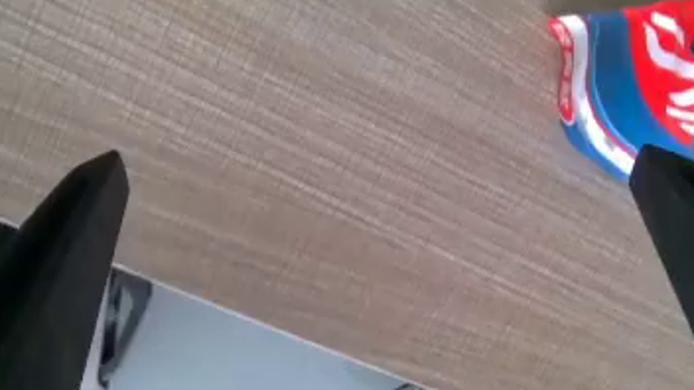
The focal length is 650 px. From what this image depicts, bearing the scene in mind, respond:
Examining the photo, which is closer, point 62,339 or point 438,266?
point 62,339

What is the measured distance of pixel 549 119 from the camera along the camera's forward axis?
11.55 inches

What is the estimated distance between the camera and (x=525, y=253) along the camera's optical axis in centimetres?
30.8

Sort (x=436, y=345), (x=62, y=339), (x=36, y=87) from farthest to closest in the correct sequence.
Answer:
(x=436, y=345)
(x=36, y=87)
(x=62, y=339)

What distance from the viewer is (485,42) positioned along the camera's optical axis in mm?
279

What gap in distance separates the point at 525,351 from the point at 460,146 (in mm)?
112

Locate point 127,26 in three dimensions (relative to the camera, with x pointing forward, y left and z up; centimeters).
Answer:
(25.1, 8.6, 6.6)

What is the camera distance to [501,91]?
286mm

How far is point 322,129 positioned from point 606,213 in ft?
0.47

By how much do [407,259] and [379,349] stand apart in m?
0.05

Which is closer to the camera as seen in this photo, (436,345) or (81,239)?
(81,239)

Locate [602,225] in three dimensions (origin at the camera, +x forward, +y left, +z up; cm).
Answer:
(31.2, -12.2, -1.5)

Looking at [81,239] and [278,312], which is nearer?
[81,239]

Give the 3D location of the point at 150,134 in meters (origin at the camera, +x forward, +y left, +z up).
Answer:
(0.262, 0.080, 0.025)

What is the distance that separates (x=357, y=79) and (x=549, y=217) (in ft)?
0.37

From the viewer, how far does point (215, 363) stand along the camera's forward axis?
41.77 inches

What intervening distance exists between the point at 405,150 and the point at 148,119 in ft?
0.36

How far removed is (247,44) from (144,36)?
0.132ft

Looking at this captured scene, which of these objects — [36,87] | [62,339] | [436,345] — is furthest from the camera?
[436,345]

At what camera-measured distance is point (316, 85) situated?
0.27 meters

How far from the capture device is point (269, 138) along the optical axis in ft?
0.89

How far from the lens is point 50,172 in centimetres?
25.7

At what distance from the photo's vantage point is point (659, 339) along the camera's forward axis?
0.34 meters
